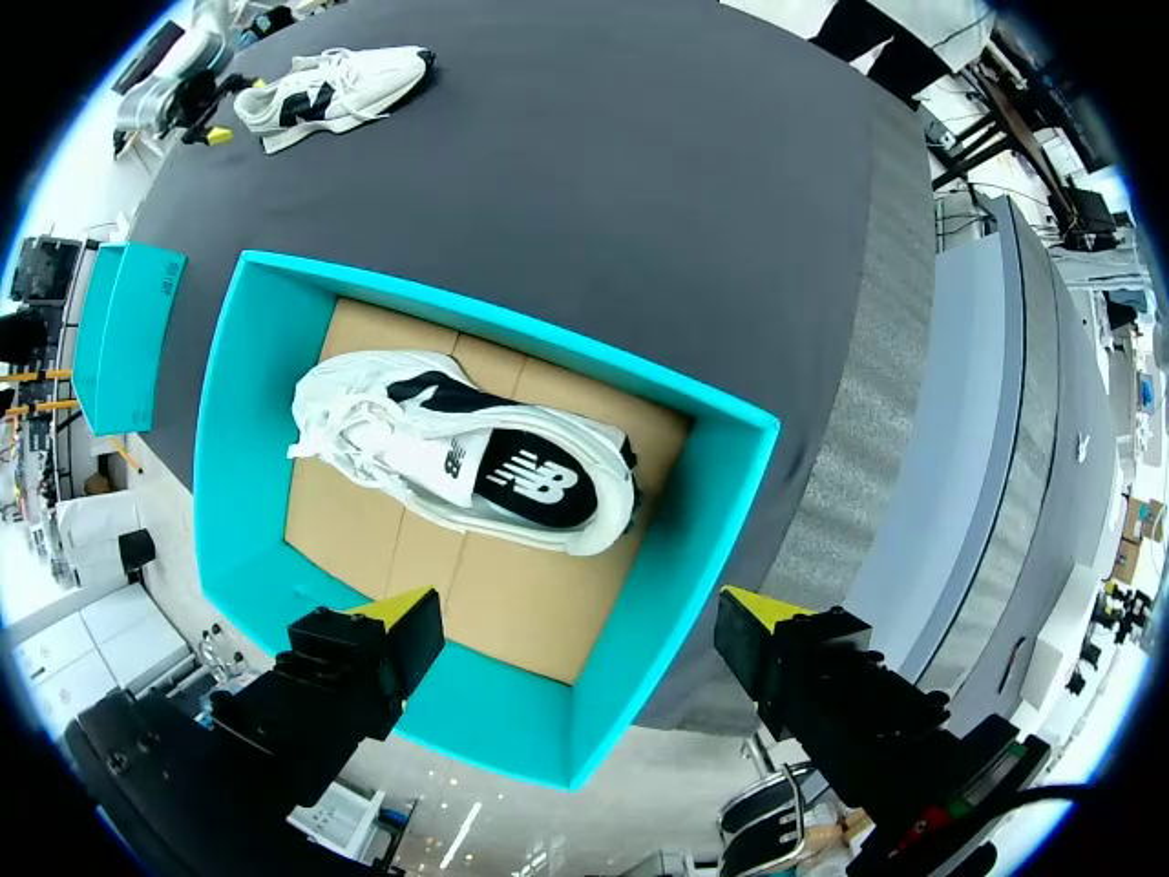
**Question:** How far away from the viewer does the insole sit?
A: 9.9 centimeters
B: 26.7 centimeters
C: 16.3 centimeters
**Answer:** B

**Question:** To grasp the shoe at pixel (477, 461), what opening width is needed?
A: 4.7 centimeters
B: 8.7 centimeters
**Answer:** B

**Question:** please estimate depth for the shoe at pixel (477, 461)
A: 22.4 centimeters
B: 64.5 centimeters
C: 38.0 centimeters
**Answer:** A

